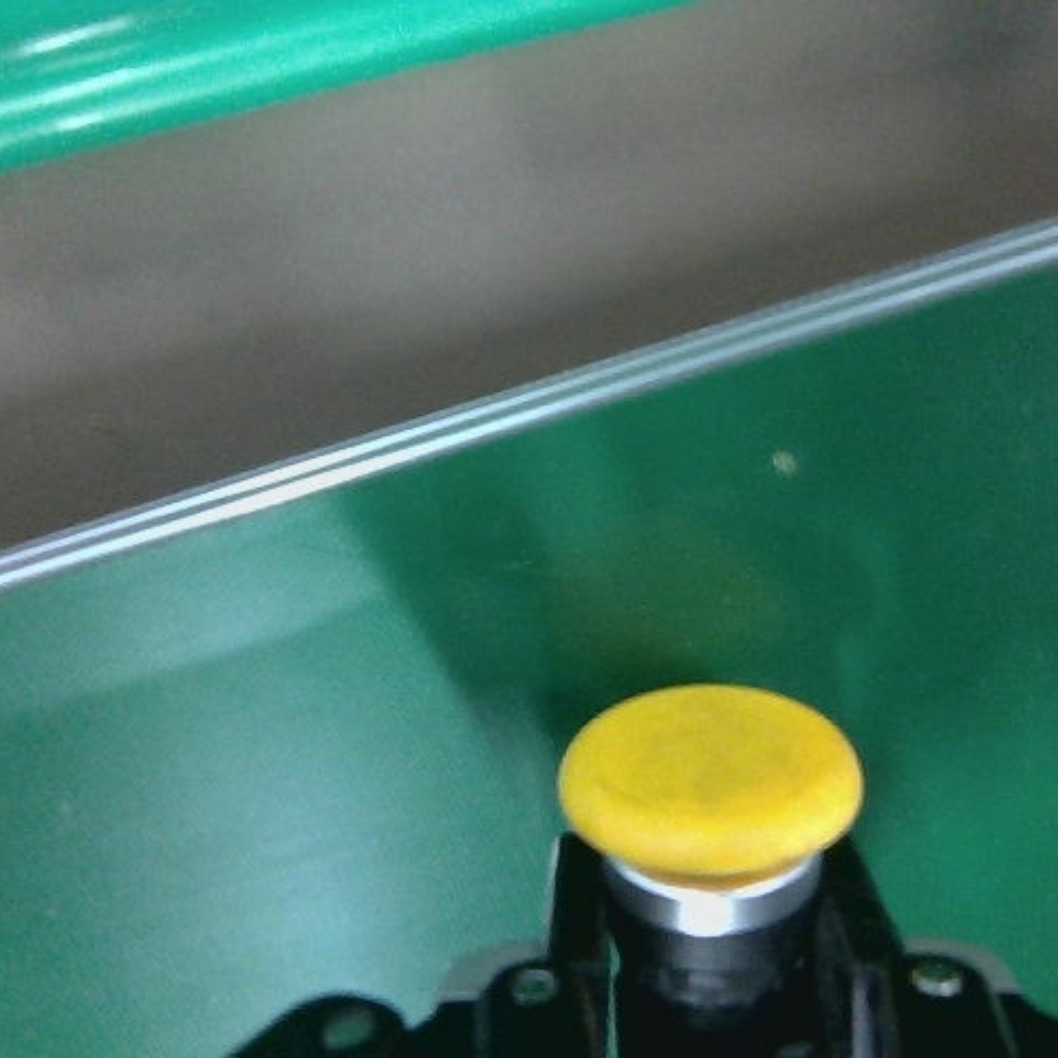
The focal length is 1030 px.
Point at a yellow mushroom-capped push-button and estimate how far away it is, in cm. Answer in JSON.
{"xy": [704, 783], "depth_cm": 13.3}
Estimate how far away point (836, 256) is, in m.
0.200
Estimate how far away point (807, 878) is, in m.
0.133
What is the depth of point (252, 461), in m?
0.204
